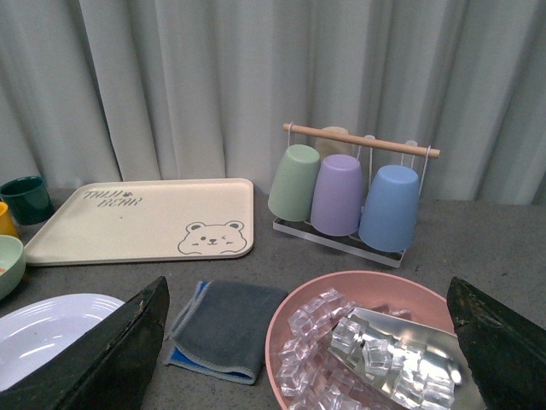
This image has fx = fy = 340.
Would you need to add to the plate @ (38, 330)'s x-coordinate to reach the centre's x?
Yes.
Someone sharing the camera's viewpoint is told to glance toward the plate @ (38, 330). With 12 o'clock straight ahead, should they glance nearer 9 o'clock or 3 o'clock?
9 o'clock.
